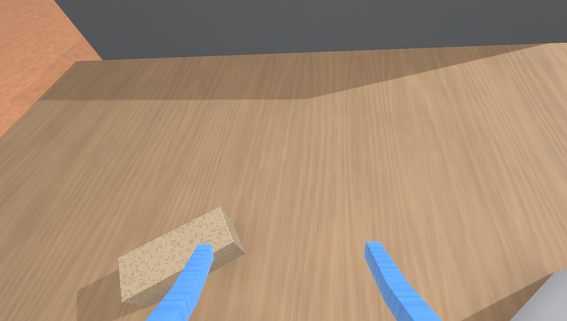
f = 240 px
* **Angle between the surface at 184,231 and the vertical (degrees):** 90
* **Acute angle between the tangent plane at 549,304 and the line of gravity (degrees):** 0
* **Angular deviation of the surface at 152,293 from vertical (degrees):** 0
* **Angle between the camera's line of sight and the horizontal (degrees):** 55
